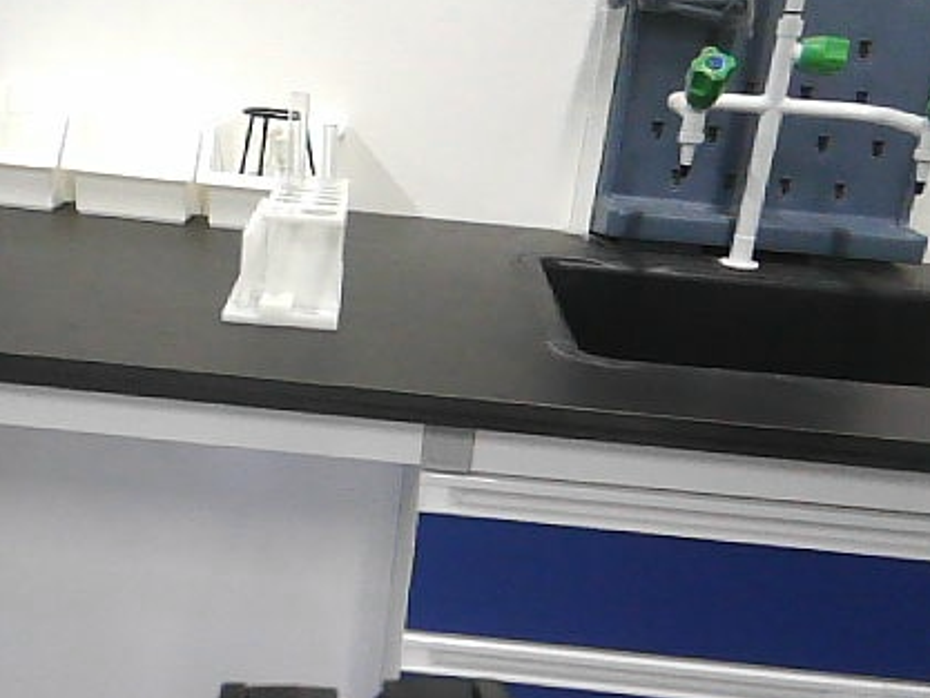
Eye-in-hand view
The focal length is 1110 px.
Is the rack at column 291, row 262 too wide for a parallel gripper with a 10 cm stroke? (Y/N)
N

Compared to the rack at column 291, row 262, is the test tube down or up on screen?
up

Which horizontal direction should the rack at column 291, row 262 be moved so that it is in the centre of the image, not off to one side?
right

